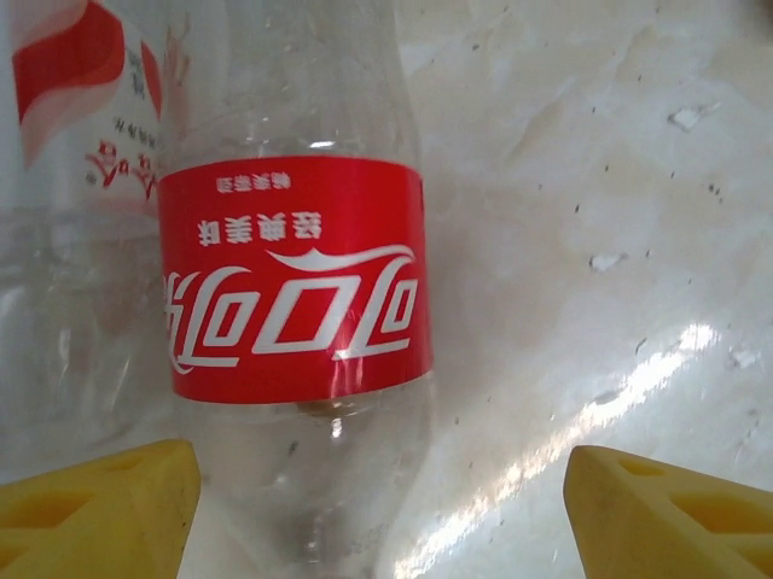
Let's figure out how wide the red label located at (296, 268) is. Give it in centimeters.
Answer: It measures about 5.4 centimeters.
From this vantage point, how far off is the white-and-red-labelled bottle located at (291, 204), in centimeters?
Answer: Close to 8.6 centimeters.
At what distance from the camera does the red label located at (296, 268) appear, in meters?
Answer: Roughly 0.087 meters.
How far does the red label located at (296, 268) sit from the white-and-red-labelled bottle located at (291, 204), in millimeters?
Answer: 12 millimeters or so.
